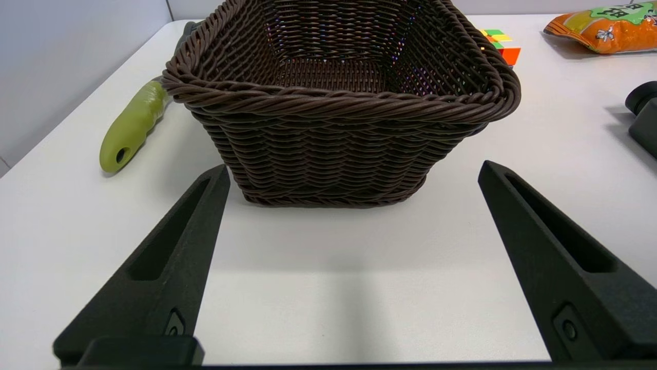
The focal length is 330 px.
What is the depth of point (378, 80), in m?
0.387
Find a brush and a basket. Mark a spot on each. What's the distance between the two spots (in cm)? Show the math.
Brush: pixel (131, 129), depth: about 29.2 cm
Basket: pixel (339, 103), depth: about 15.9 cm
Offset across the image: about 18.3 cm
Depth offset = 29.2 - 15.9 = 13.3 cm
Total distance = sqrt(offset across the image^2 + depth offset^2) = sqrt(18.3^2 + 13.3^2) = 22.6 cm
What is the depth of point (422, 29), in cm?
30.9
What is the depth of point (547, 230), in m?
0.083
